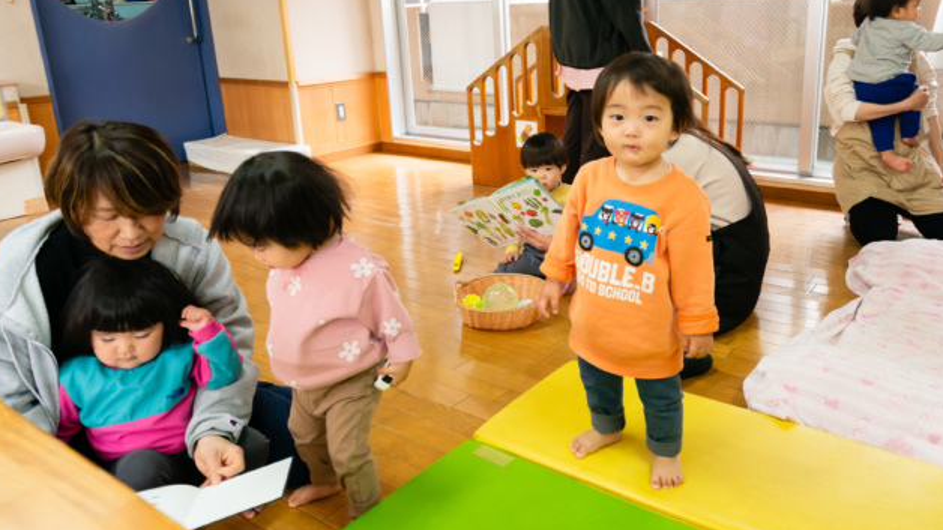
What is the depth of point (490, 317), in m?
2.34
